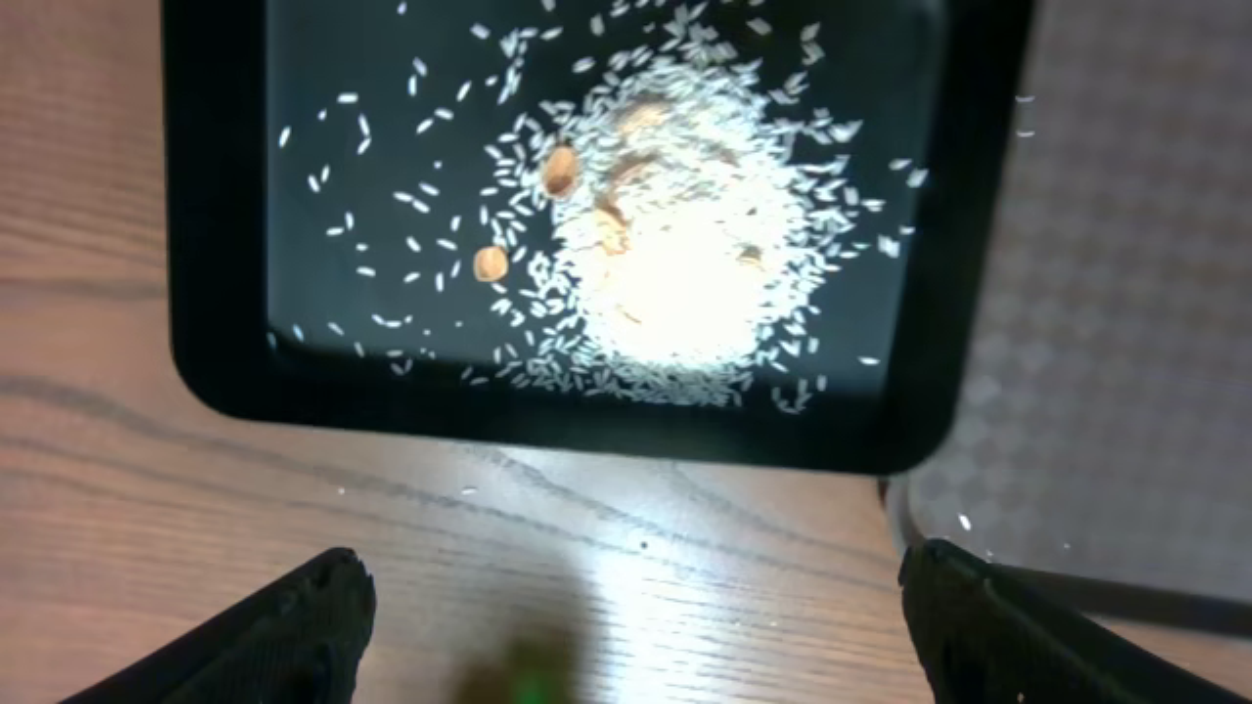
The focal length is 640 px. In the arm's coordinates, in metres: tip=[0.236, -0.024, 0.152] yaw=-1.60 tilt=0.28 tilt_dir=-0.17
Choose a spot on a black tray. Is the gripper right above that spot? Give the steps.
Black tray: at (914, 75)
Spot straight below the gripper: (612, 366)
Gap right in the image ≈ 0.113 m
Gap up in the image ≈ 0.112 m
Image right, in the arm's axes = (cos(yaw), sin(yaw)) = (cos(-1.60), sin(-1.60)) = (-0.029, -1.000)
Image up, in the arm's axes = (-sin(yaw), cos(yaw)) = (1.000, -0.029)
Move = gap right × image right + gap up × image up = 0.113 × (-0.029, -1.000) + 0.112 × (1.000, -0.029) = (0.109, -0.116) m
Target = tip + move = (0.236, -0.024) + (0.109, -0.116) = (0.345, -0.140) m
Length of the move = √(0.109² + (-0.116)²) = 0.159 m
Lined up (within 0.02 m)? 0.159 ≥ 0.02, so no
